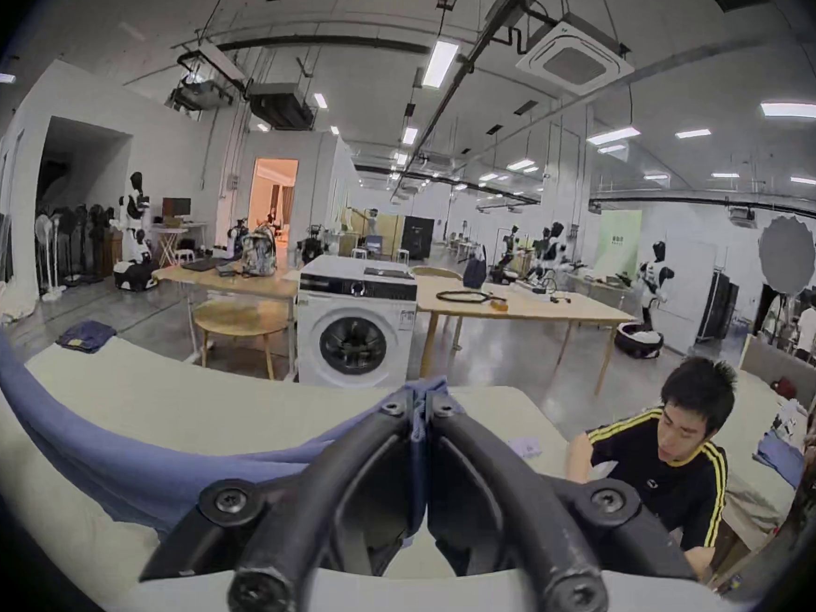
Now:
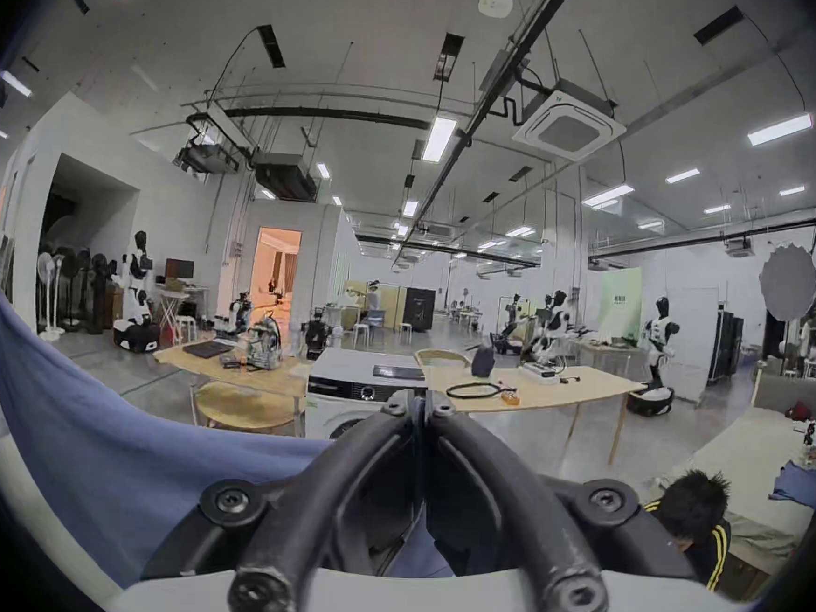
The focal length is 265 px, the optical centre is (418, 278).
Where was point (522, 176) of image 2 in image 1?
[527, 110]
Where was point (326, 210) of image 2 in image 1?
[323, 138]
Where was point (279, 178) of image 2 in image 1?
[275, 107]
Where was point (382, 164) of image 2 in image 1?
[381, 92]
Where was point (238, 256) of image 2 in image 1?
[234, 188]
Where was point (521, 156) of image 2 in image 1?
[526, 89]
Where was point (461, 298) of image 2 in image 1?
[460, 230]
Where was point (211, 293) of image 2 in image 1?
[209, 227]
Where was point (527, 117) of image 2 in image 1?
[531, 46]
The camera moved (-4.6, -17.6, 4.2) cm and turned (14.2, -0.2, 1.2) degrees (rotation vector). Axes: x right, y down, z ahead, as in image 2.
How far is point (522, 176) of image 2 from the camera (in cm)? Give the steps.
Match in image 1: (527, 110)
Lens distortion: too large to triangulate
Estimated depth ≈ 748.5 cm
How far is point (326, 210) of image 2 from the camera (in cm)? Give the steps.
Match in image 1: (323, 138)
Lens distortion: too large to triangulate
Estimated depth ≈ 608.5 cm
